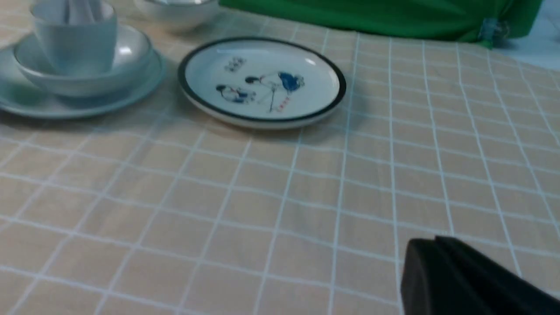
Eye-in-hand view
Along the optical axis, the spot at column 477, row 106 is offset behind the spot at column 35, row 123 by 12 centimetres.
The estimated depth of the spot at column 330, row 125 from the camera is 43 centimetres.
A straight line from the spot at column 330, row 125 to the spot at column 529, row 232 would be 21 centimetres long.
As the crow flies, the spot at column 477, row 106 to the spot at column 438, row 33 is 17 centimetres.
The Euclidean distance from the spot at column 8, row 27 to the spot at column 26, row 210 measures 34 centimetres.
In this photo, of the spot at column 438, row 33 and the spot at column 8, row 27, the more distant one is the spot at column 438, row 33.
